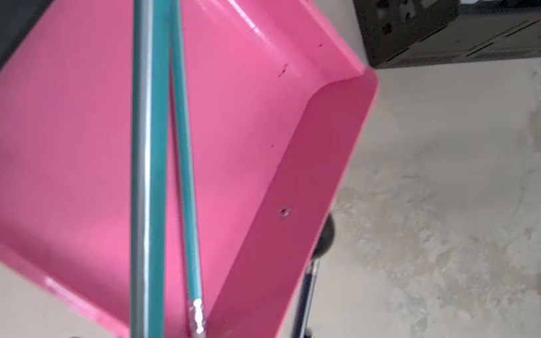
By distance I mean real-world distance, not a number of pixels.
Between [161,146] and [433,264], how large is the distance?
14.08 inches

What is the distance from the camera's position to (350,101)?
0.25 meters

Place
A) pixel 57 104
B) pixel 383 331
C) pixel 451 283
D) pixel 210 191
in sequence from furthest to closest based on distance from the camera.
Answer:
pixel 451 283 > pixel 383 331 > pixel 210 191 > pixel 57 104

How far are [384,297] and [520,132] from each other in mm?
200

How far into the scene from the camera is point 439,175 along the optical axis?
416mm

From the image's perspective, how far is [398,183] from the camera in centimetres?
39.7

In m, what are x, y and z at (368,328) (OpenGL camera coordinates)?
(0.064, -0.107, -0.361)

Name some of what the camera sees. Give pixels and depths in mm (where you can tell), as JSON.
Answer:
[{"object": "pink drawer", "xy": [43, 192], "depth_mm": 160}, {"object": "teal pencil", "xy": [149, 60], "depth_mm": 70}, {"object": "laid pencil", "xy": [184, 164]}]

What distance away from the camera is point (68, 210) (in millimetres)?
167

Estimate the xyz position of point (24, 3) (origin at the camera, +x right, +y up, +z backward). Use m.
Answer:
(-0.070, 0.044, -0.112)

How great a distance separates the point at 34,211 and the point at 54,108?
0.129 feet

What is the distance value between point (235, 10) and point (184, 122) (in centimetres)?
6.1

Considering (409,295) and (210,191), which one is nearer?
(210,191)

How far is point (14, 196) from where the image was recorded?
6.00 inches

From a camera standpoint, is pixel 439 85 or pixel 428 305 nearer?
pixel 428 305

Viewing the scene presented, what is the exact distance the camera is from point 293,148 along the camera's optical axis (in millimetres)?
248

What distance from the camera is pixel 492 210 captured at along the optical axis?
43.2cm

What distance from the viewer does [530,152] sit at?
463 mm
